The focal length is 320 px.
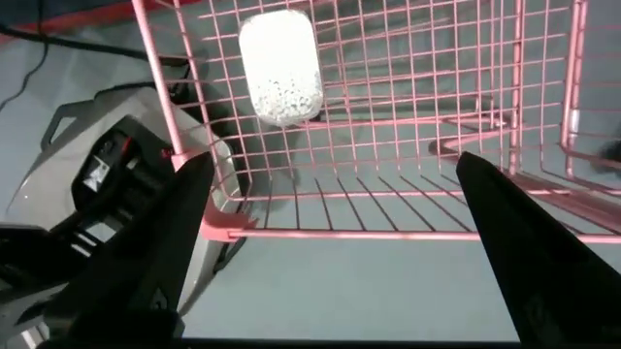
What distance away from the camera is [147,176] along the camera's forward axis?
819 millimetres

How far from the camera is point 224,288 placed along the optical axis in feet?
3.476

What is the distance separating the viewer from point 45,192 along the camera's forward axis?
854mm

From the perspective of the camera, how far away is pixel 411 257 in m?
0.902

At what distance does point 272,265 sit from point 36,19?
0.937 metres

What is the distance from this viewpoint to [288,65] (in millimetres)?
270

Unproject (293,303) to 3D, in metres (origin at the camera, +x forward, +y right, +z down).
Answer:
(1.031, -0.035, 0.414)

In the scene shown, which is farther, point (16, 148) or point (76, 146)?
point (16, 148)

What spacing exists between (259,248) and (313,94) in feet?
2.541

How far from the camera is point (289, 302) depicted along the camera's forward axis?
1.033m

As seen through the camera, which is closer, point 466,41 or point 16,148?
point 466,41

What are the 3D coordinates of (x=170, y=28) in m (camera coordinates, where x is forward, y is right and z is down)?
(0.891, -0.372, -0.408)

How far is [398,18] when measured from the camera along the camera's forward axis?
2.700 feet

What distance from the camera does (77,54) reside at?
957 mm

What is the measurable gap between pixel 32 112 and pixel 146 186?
22.49 inches

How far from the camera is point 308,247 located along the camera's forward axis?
3.107ft

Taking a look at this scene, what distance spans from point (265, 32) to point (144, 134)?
0.648 metres

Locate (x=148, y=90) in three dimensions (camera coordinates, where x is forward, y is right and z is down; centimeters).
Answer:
(74.5, -36.0, -19.6)

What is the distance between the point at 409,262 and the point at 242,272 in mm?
515

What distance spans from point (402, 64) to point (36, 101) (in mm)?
1127
